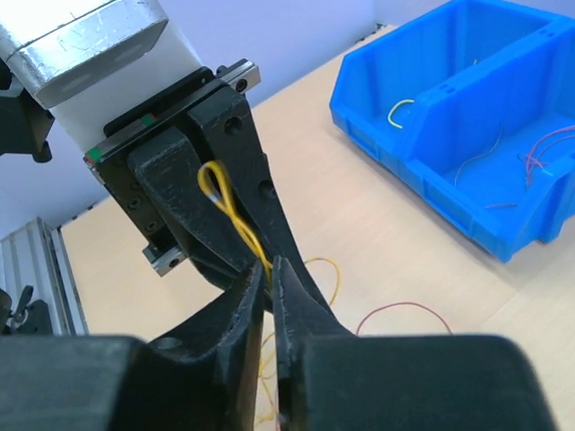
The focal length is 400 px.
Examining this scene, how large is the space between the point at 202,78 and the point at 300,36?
25.00 inches

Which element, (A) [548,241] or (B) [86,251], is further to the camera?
(B) [86,251]

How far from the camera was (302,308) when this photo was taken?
0.097 meters

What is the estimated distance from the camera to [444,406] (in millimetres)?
30

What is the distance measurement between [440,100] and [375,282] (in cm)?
19.6

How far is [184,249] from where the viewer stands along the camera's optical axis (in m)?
0.194

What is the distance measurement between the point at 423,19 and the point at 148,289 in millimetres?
492

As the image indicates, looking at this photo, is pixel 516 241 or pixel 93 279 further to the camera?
pixel 93 279

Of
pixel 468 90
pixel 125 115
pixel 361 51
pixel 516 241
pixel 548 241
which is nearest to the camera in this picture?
pixel 125 115

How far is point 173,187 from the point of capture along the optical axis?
0.497 feet

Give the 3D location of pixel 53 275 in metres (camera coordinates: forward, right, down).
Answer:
(0.549, -0.330, 0.084)

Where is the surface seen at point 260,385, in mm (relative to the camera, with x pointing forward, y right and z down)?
(370, -25, 159)

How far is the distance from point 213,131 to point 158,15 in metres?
0.045

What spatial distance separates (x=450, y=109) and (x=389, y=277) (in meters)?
0.187

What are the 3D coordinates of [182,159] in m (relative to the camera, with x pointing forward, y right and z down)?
(0.149, -0.040, -0.021)

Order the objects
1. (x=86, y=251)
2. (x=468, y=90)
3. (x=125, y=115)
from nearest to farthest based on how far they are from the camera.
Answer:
(x=125, y=115), (x=468, y=90), (x=86, y=251)

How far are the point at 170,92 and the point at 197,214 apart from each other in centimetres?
4.9

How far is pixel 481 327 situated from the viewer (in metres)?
0.354

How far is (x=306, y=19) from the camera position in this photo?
717mm

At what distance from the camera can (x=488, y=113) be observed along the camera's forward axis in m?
0.449

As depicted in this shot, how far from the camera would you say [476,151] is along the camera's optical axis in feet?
1.574

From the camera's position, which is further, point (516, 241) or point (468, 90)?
point (468, 90)

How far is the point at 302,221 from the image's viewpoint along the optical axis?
49.2cm
